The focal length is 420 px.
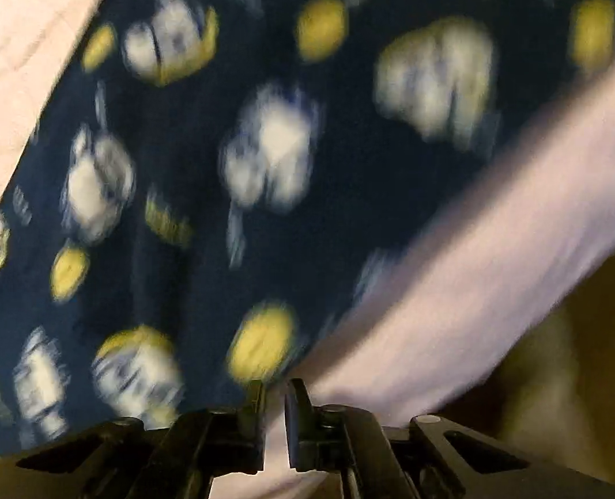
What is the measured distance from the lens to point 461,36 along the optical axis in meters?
0.168

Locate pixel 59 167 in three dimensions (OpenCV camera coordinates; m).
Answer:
(-0.143, -0.051, 0.219)

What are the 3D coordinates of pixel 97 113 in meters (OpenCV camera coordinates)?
(-0.116, -0.079, 0.214)

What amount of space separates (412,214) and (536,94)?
78 mm

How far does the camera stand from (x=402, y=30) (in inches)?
6.95

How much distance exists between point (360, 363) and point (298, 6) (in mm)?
172

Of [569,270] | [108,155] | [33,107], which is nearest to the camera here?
[569,270]

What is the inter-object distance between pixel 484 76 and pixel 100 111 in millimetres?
197

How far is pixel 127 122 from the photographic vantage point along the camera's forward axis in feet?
0.680

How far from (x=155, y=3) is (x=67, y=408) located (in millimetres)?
235

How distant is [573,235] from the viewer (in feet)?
0.535

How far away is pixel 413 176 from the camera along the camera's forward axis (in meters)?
0.170

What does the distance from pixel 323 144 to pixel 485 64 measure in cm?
8.1

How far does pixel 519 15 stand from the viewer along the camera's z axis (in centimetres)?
16.0

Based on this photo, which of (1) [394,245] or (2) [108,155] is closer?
(1) [394,245]

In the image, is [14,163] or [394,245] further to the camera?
[14,163]

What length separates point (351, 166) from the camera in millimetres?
177

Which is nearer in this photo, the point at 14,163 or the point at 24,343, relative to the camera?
the point at 24,343

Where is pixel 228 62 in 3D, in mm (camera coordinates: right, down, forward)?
(-37, -93, 195)

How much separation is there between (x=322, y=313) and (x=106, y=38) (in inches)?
8.04

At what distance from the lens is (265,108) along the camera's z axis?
188 mm

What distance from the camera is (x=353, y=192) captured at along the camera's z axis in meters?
0.175

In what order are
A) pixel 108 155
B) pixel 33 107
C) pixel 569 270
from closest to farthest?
1. pixel 569 270
2. pixel 108 155
3. pixel 33 107
